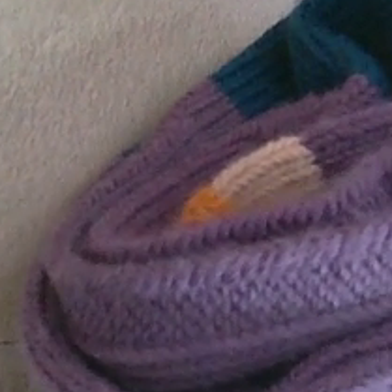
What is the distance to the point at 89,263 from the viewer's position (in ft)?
0.242

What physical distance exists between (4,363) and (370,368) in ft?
0.154

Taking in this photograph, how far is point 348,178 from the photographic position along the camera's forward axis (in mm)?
73

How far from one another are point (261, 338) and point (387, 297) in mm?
12

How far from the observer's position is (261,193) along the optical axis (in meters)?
0.077

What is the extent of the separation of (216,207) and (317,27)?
0.093 feet

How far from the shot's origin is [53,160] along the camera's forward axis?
0.293ft

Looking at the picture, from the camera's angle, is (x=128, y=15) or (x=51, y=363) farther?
(x=128, y=15)

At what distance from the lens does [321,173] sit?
3.03 inches

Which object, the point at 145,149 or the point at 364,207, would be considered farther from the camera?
the point at 145,149

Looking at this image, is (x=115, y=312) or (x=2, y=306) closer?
(x=115, y=312)

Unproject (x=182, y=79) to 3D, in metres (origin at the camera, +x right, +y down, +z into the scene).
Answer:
(-0.002, -0.016, 0.100)

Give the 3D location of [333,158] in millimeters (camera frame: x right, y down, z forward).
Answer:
(15, -4, 78)

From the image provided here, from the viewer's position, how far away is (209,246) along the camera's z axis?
0.223ft

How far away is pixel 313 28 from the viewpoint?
3.55 inches

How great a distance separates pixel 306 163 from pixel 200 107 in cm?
2.3

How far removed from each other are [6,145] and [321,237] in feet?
0.130

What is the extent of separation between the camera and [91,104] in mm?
91

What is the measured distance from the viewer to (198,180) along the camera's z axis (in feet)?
0.276

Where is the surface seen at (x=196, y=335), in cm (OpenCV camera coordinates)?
(0.0, 1.2, 6.4)
